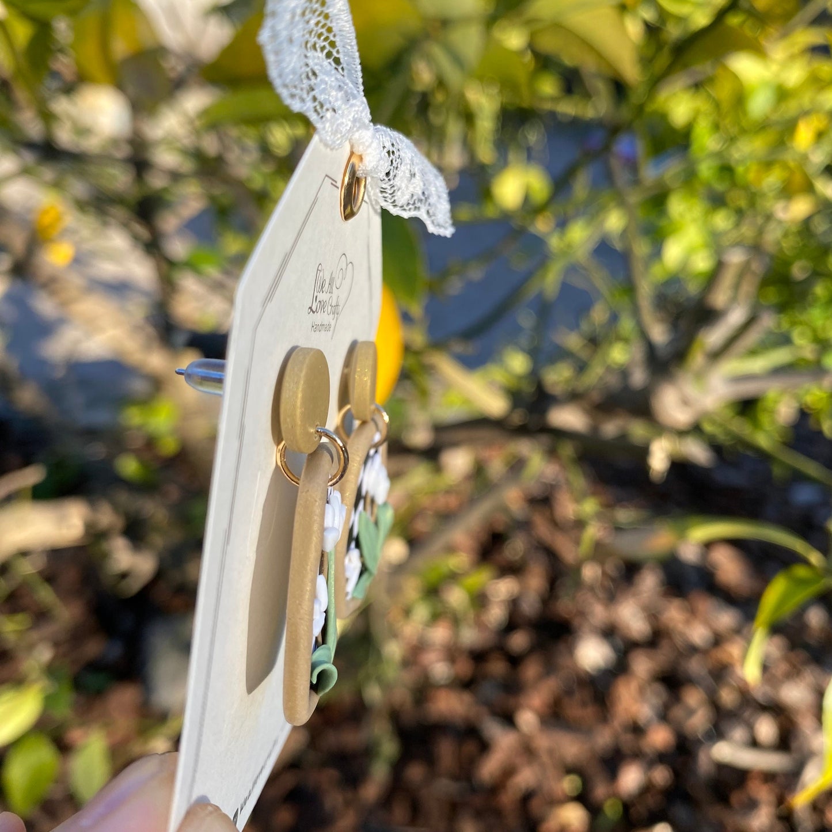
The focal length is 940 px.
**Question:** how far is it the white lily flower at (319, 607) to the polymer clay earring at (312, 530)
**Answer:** ~1.5 centimeters.

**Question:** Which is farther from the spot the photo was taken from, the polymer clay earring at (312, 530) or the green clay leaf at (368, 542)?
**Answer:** The green clay leaf.

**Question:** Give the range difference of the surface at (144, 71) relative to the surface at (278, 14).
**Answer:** ~10.4 centimeters.

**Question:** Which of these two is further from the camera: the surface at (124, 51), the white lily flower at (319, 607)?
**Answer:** The surface at (124, 51).

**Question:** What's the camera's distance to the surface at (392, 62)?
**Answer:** ~19.2 centimeters.

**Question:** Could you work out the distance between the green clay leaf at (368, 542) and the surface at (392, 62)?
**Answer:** ~9.8 centimeters.

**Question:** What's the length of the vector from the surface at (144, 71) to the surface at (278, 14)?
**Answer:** ~11.8 centimeters.

